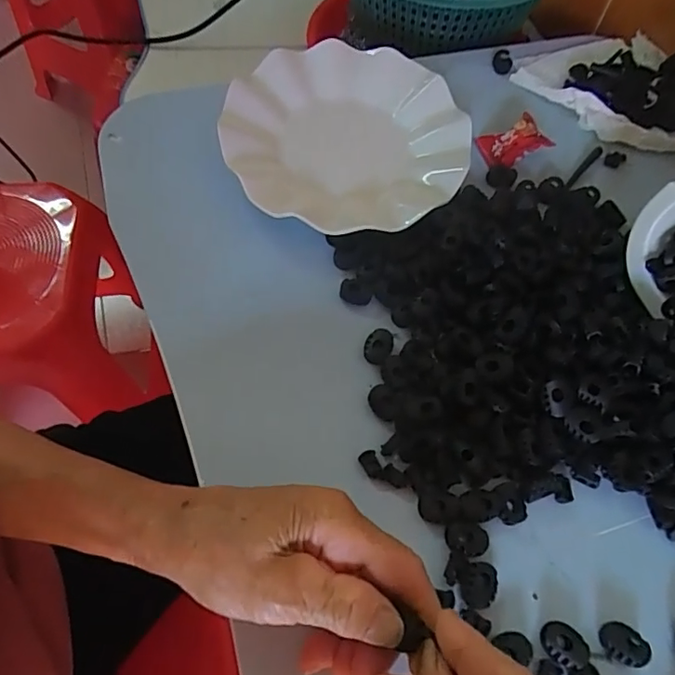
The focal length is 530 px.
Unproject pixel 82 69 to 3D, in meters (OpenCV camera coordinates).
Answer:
(-0.710, -0.747, 1.449)

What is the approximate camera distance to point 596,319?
0.329 meters

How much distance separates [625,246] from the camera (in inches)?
13.68

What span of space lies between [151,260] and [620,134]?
385mm

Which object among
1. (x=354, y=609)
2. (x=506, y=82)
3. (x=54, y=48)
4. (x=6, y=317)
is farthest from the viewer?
(x=54, y=48)

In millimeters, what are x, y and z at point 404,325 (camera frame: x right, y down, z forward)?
(44, -8, 341)

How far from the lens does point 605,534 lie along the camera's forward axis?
0.295 metres

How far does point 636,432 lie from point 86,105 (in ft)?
5.674

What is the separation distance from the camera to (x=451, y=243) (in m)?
0.352

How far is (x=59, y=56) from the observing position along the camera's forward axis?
1476mm

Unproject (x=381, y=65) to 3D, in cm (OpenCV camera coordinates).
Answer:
(3.6, -22.3, 42.6)

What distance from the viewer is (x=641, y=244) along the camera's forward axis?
33.1 cm

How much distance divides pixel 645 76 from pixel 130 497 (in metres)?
0.501

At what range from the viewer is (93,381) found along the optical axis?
0.653 meters

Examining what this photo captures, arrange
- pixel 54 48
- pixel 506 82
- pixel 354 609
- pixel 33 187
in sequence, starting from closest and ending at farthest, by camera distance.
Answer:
pixel 354 609 < pixel 506 82 < pixel 33 187 < pixel 54 48

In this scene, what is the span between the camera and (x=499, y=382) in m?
0.302

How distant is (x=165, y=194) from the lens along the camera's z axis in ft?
1.319

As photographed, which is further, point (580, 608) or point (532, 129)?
point (532, 129)

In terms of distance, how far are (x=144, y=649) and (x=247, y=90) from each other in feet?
1.513

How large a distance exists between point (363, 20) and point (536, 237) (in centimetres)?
32.1

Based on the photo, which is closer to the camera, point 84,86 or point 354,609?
point 354,609

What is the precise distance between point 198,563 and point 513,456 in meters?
0.176

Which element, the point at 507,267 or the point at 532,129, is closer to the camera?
the point at 507,267
